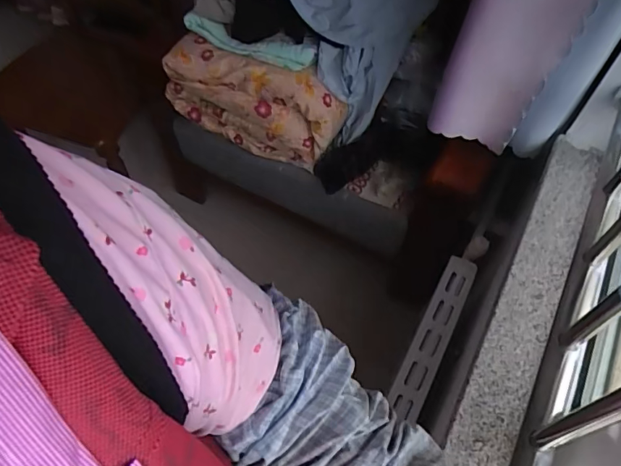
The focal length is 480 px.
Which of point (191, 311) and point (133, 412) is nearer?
point (133, 412)

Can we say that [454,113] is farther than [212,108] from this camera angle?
No

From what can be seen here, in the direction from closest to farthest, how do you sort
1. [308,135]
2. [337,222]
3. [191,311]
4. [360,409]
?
[191,311] → [360,409] → [308,135] → [337,222]

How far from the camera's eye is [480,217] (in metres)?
1.075

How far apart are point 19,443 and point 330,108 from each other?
98.5 cm

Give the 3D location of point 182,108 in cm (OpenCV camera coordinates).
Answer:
(-30.9, -30.2, 116.9)

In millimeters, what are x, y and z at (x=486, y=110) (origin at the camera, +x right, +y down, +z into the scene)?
(328, -228, 899)

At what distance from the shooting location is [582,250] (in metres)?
0.639

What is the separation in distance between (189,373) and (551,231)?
0.724m

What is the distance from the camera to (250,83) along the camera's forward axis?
1042mm

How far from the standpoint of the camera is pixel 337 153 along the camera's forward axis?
1.170m

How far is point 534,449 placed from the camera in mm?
494

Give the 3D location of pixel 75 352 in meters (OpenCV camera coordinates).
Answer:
(-0.084, 0.043, 0.173)

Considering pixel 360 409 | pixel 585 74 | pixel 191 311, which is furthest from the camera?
pixel 585 74

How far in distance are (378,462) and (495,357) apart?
43.4 centimetres

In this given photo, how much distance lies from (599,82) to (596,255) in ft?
1.199

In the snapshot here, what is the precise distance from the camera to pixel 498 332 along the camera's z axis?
2.277ft

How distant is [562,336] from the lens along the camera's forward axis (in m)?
0.558

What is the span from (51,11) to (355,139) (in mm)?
1391

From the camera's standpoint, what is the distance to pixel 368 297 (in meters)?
1.503

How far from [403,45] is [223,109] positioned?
0.425 meters

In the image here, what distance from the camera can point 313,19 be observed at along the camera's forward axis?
40.15 inches

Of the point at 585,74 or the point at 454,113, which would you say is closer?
the point at 585,74
